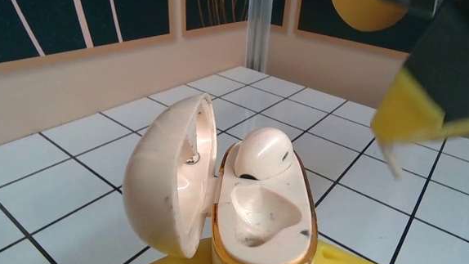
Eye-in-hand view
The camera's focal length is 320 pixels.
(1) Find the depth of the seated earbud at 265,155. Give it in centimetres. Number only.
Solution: 8.1
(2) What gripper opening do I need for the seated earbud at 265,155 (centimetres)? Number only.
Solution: 1.5
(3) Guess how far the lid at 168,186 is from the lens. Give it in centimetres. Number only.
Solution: 6.4
